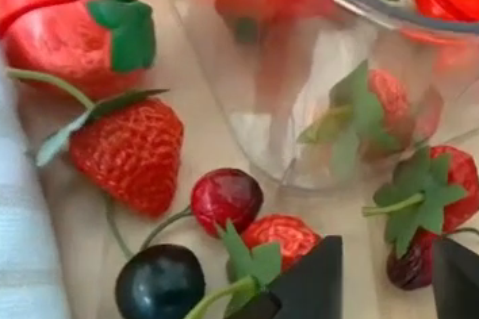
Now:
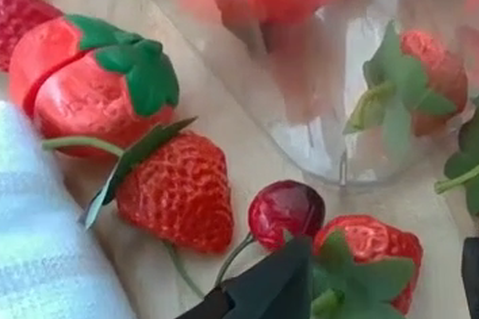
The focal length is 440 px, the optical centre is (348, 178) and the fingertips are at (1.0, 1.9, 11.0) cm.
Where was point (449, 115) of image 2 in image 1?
[392, 152]
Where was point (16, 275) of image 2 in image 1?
out of view
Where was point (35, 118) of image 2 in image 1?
[5, 41]
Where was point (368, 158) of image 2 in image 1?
[312, 168]
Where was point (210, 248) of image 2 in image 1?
[148, 211]
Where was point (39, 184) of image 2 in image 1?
out of view
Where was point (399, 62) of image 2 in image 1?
[363, 96]
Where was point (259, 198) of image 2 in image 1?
[206, 178]
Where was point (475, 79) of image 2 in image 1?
[421, 127]
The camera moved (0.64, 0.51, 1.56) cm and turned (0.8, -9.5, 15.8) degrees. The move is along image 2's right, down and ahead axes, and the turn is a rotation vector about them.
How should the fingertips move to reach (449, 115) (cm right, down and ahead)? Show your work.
Match in image 1: (392, 152)
Lens distortion: small
Without the rotation = (392, 152) rotated by (-0.8, 9.5, -15.8) degrees = (458, 136)
Disparity in y = 136 - 115 = 21 px
Pixels from centre = 136 - 178 = -42 px
Depth = (focal length × move down - pixels from centre × move ahead) / disparity = (440 × 0.51 - (-42) × 1.56) / 21 = (224.4 - (-65.52)) / 21 = 289.92 / 21 = 13.8 cm
Right of the camera = (x - centre x) × depth / focal length = (449 - 348) × 13.8 / 440 = 3.2 cm
Down from the camera = (y - centre y) × depth / focal length = (115 - 178) × 13.8 / 440 = -2.0 cm
From the fingertips = (right, down, depth) - fingertips = (3.2, -2.0, 13.8) - (1.0, 1.9, 11.0) = (2.2, -3.9, 2.8) cm
Between the fingers? no
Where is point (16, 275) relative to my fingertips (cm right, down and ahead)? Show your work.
Match in image 1: out of view, so can't triangulate
Depth ≈ 10.2 cm
Right of the camera = (x - centre x) × depth / focal length = (16 - 348) × 10.2 / 440 = -7.7 cm
Down from the camera = (y - centre y) × depth / focal length = (275 - 178) × 10.2 / 440 = 2.2 cm
From the fingertips = (right, down, depth) - fingertips = (-7.7, 2.2, 10.2) - (1.0, 1.9, 11.0) = (-8.7, 0.3, -0.8) cm
Between the fingers? no
